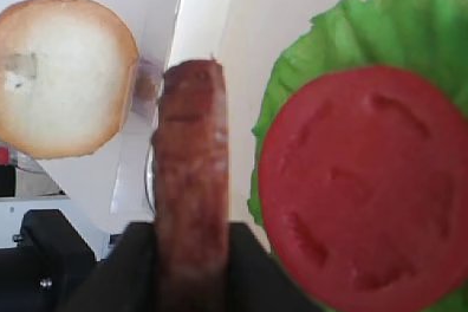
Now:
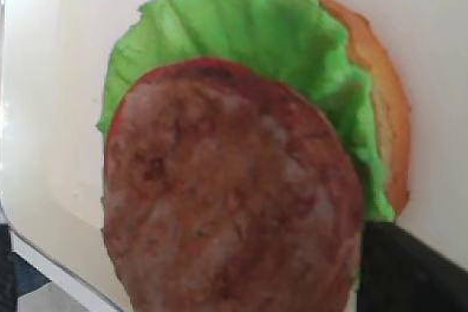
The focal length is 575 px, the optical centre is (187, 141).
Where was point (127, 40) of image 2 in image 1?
[294, 50]
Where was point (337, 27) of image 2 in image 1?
out of view
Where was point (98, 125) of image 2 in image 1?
[254, 130]
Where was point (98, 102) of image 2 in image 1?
[256, 108]
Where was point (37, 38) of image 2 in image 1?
[202, 44]
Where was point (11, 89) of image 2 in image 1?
hidden
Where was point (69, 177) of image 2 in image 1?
hidden
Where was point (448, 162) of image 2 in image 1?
out of view
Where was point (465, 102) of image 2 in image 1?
out of view
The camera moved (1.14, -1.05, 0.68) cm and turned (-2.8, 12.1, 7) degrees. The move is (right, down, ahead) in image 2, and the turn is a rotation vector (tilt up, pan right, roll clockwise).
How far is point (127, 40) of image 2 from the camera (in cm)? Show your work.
Same point in image 1: (294, 50)
Lens distortion: small
With the camera's turn undone = (294, 50) rotated by (2.8, -12.1, -7) degrees = (159, 18)
Parallax in x = 159 − 127 = 32 px
Pixels from centre = 159 − 187 = -28 px
Depth = (focal length × move right − pixels from centre × move ahead) ÷ parallax = (575 × 1.14 − (-28) × 0.68) ÷ 32 = (655.5 − (-19.04)) ÷ 32 = 674.54 ÷ 32 = 21.1 cm
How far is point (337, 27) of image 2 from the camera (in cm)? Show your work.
Same point in image 1: out of view, so can't triangulate
Depth by eye ≈ 15.9 cm
